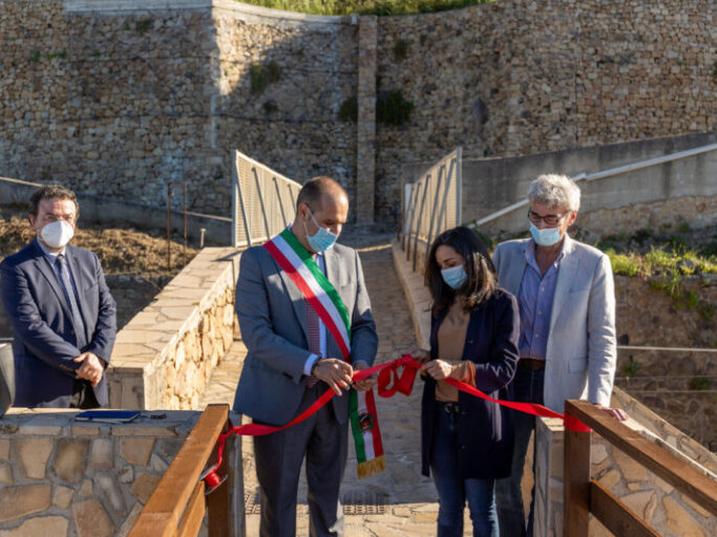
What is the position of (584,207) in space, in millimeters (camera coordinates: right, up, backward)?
(3530, 961, -11206)

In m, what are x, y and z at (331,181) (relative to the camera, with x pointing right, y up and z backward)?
(-0.11, 0.36, -2.94)

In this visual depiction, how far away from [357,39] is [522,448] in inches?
800

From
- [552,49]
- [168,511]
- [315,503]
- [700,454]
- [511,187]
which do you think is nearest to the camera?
[168,511]

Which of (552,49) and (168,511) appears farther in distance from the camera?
(552,49)

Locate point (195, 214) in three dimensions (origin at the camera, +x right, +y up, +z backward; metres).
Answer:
(-3.87, 1.29, -16.95)

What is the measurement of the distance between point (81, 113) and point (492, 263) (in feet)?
67.6

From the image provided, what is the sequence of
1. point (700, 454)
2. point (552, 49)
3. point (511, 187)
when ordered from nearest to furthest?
point (700, 454), point (511, 187), point (552, 49)

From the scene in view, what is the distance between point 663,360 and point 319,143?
47.9ft

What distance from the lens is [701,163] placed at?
11.1 meters

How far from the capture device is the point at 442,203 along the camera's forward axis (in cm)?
810

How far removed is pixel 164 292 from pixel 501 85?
16045mm

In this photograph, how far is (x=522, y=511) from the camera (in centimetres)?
307

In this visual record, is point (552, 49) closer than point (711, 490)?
No

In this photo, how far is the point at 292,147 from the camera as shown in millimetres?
21716

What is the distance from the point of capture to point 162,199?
2082cm

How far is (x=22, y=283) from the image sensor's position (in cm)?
333

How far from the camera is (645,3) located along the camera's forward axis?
2003 cm

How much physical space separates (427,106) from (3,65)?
1292 cm

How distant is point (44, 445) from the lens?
3.03 metres

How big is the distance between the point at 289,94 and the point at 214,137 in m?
2.72

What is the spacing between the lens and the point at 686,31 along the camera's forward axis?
793 inches

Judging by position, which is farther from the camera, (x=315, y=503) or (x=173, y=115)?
(x=173, y=115)
